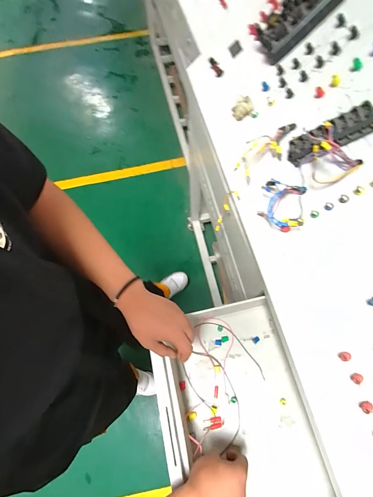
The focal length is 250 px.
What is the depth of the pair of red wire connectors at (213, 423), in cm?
51.5
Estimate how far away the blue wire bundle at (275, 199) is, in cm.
47.4
